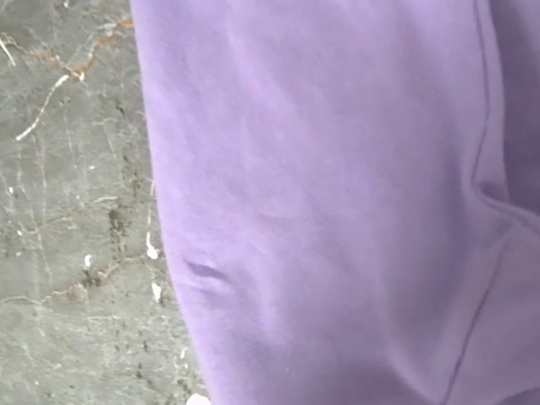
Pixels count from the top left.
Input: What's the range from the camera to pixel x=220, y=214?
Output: 15.2 centimetres
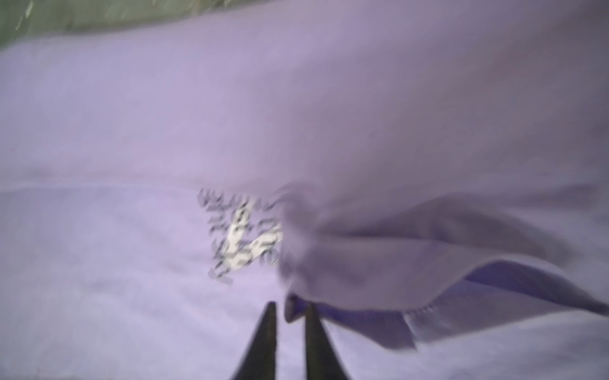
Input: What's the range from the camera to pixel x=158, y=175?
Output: 17.6 centimetres
